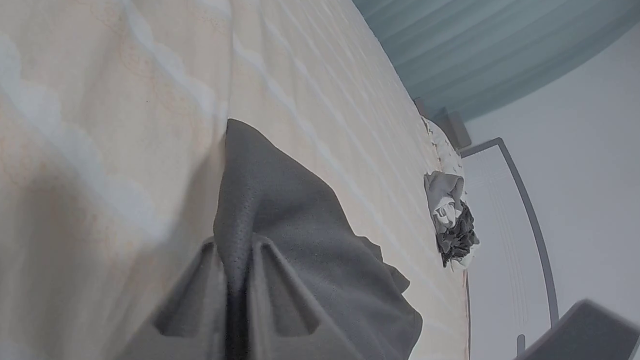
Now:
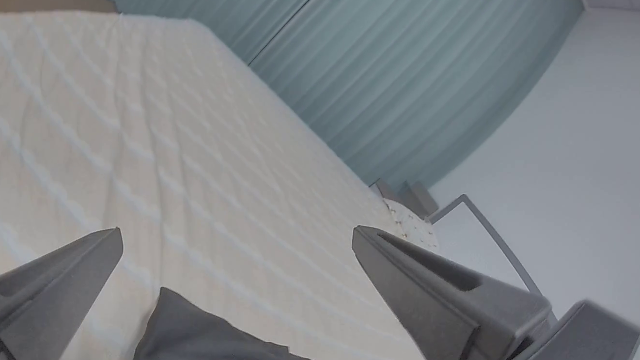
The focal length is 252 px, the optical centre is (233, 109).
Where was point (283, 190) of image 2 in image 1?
[353, 59]
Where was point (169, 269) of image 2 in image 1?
[241, 95]
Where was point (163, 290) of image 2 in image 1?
[236, 126]
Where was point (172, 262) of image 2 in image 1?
[246, 87]
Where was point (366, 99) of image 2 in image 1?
[427, 5]
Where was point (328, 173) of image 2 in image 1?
[384, 67]
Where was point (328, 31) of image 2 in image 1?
out of view
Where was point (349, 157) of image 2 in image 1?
[395, 65]
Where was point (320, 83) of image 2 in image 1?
out of view
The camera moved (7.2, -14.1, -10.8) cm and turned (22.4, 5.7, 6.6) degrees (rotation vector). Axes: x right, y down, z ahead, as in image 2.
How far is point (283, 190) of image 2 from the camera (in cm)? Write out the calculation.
In image 1: (353, 59)
Lens distortion: too large to triangulate
Depth ≈ 64.3 cm
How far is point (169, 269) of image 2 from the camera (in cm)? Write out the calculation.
In image 1: (241, 95)
Lens distortion: too large to triangulate
Depth ≈ 28.1 cm
